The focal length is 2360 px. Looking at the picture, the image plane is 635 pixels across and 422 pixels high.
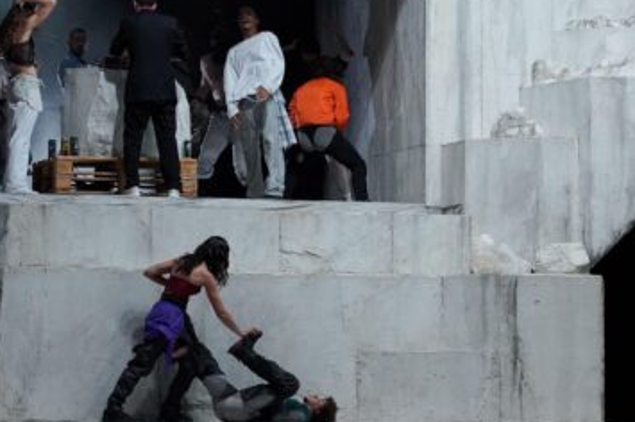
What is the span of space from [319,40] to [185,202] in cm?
454

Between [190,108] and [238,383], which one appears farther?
[190,108]

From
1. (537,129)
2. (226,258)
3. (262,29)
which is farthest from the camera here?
(262,29)

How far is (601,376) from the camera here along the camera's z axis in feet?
54.0

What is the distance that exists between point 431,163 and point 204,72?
292 cm

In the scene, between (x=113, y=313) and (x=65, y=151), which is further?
(x=65, y=151)

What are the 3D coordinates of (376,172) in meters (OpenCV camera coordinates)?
(0.49, -0.32, 19.58)

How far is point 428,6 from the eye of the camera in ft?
61.0

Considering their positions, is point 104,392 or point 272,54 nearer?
point 104,392

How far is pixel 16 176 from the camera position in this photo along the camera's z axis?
18020 mm

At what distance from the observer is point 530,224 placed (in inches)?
691

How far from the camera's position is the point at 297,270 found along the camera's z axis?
1694 cm

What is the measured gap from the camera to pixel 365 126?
783 inches

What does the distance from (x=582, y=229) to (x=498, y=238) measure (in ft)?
2.08

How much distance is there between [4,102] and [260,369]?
177 inches

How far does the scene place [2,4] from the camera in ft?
71.0

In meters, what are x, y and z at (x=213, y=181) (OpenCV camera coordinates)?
(-0.94, -0.27, 21.36)

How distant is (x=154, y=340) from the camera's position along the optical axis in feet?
48.2

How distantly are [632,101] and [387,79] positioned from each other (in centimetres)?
254

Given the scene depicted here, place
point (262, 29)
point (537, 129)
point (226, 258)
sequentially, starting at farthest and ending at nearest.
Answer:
1. point (262, 29)
2. point (537, 129)
3. point (226, 258)

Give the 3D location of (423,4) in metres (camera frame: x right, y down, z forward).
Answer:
(0.83, -1.63, 18.65)

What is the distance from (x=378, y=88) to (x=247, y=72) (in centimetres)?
150

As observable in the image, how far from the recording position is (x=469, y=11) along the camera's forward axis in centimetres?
1863
